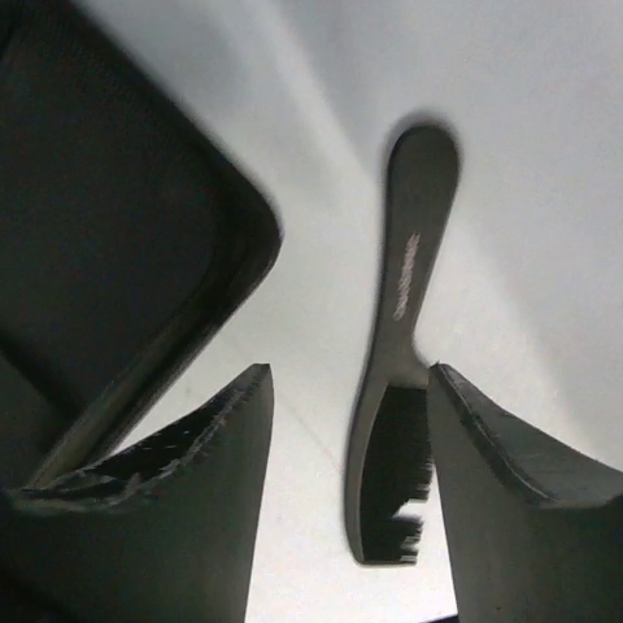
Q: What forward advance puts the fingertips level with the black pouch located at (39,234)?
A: Something like 3.9 cm.
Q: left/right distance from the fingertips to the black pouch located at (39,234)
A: 9.1 cm to the left.
